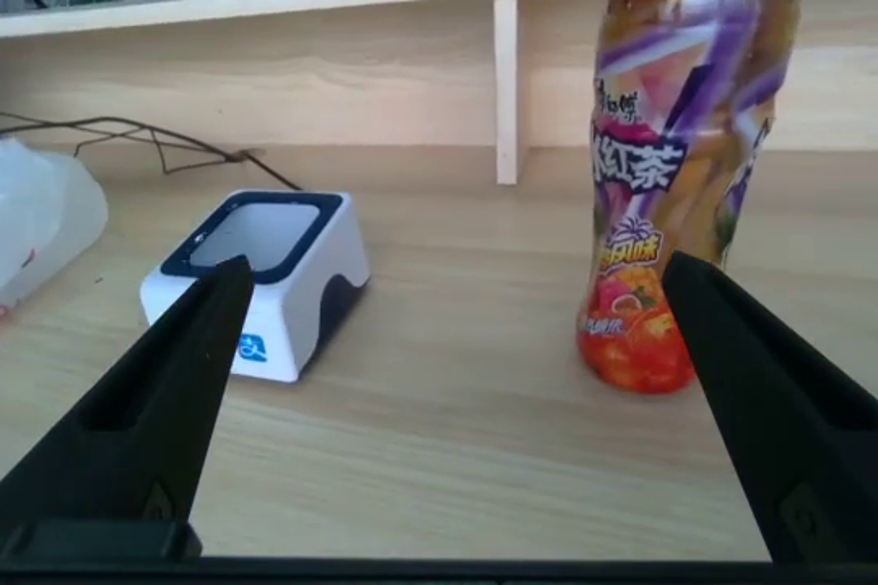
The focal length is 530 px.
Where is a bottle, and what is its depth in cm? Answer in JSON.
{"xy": [693, 54], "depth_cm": 17.7}
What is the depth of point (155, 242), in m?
0.482
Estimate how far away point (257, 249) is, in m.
0.314
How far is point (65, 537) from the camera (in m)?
0.058
